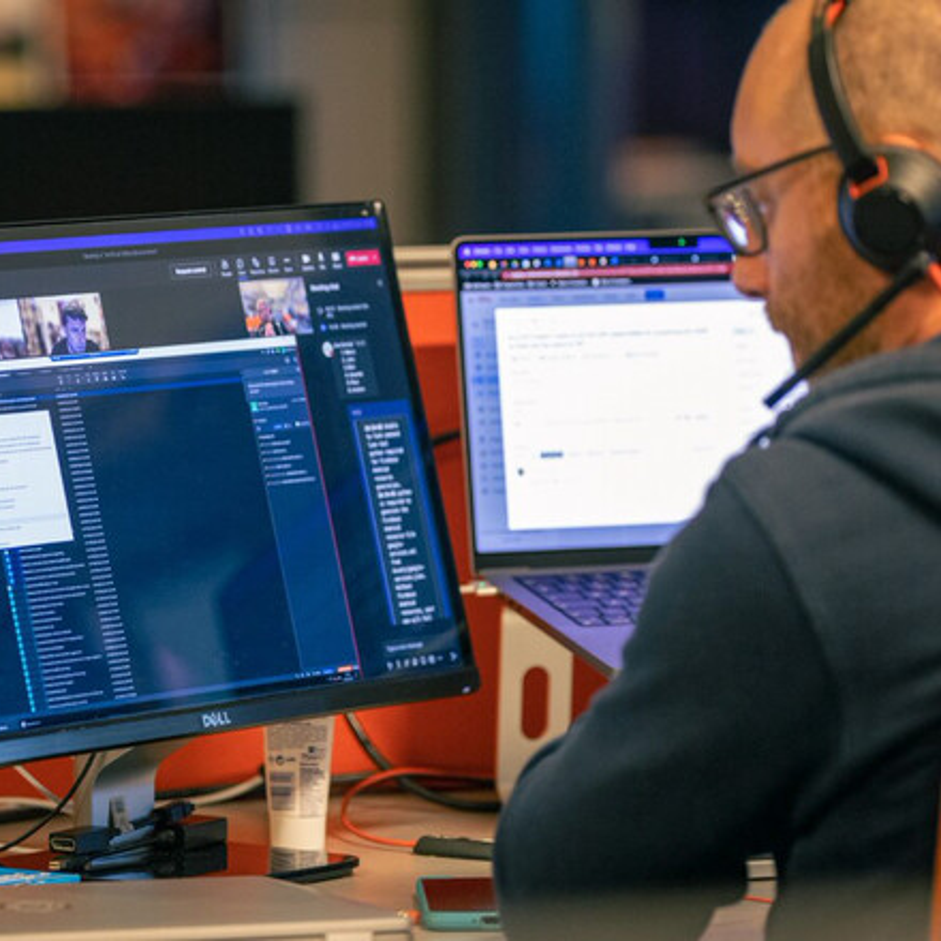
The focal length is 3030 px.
the headset ear cup at <903, 210> camera range (m): 1.71
the laptop at <597, 411> distance to camera (m): 2.42
more distant: pixel <871, 516> or pixel <212, 266>: pixel <212, 266>
the desktop monitor at <133, 480> z distance from camera (m): 2.10
point-to-point distance the desktop monitor at <133, 480>–the headset ear cup at <903, 210> (m): 0.64
depth reading for pixel <283, 578> (m): 2.13
